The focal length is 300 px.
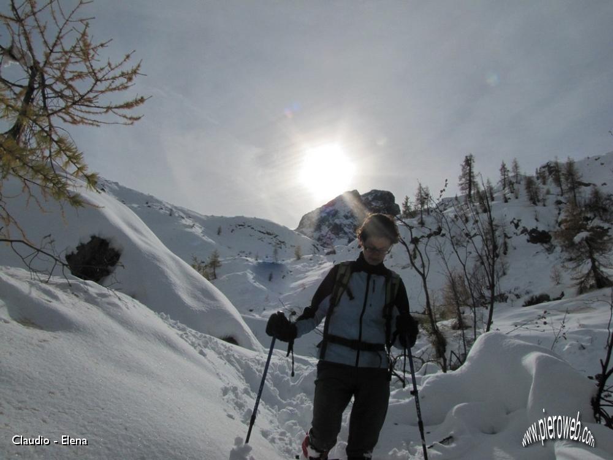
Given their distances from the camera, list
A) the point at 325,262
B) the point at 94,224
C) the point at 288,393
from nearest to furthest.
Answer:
the point at 288,393
the point at 94,224
the point at 325,262

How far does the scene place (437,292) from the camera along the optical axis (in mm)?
27328

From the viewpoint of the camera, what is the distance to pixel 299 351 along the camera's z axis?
61.3 ft

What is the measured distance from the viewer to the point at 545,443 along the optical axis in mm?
2242

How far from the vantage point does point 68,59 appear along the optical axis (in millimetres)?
2650

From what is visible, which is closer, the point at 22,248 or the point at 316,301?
the point at 316,301

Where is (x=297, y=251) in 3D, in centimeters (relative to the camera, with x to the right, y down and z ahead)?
(-183, 435, 6266)

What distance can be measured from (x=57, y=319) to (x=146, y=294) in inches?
216

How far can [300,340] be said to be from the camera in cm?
2045

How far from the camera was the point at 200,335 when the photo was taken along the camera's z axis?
226 inches

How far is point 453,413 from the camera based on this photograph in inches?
119

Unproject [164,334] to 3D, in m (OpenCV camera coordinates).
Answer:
(-1.81, 1.33, 3.88)

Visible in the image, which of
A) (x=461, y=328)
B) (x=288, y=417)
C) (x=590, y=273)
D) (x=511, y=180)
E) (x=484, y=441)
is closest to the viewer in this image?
(x=484, y=441)

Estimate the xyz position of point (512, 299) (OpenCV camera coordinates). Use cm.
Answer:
(1619, 546, 2392)

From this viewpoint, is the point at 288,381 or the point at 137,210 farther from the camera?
the point at 137,210

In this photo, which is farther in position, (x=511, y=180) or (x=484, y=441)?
(x=511, y=180)

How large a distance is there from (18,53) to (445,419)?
5358 millimetres

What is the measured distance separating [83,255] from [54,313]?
20.4ft

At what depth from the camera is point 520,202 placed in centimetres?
5031

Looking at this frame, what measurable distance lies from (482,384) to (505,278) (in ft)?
101

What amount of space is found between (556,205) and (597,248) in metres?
29.1

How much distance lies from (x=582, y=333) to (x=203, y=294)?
10657 millimetres

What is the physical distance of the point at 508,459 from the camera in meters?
2.32
